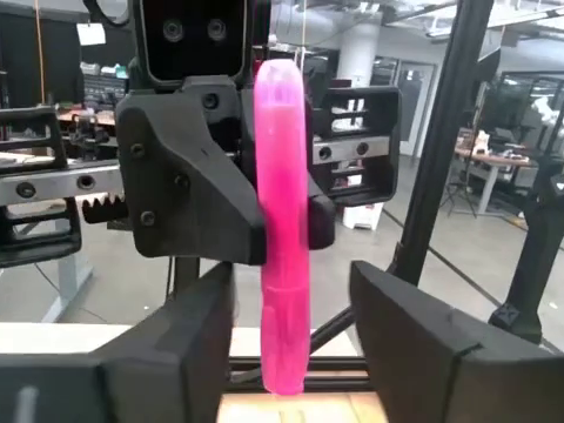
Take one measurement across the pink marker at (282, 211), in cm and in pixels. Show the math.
Actual span ≈ 8.2 cm
Edge pixels: (278, 60), (287, 393)
Span in the image = √((287 - 278)² + (393 - 60)²) = 333 px
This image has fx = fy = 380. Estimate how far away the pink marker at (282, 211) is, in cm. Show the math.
Depth = focal length × actual span / span in the image = 380 × 8.2 / 333 = 9.4 cm
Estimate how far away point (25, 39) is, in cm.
391.0
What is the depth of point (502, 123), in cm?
506.1
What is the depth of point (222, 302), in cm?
8.4
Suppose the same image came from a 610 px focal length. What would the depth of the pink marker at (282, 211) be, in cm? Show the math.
Depth = focal length × actual span / span in the image = 610 × 8.2 / 333 = 15.0 cm
